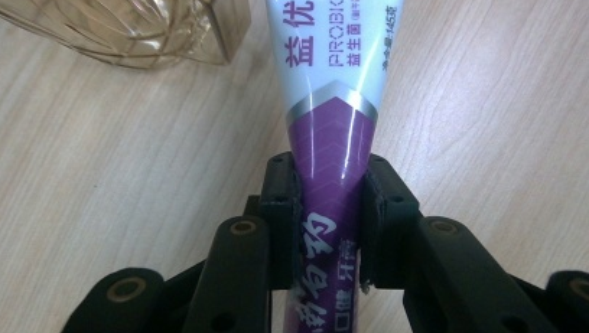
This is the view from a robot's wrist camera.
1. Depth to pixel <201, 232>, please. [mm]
164 millimetres.
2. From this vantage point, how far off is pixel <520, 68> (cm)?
15.8 centimetres.
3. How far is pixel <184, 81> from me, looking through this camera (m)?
0.162 metres.
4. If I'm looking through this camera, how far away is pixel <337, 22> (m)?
0.074 metres.
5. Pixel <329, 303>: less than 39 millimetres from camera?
No.
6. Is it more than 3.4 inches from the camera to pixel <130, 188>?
Yes.
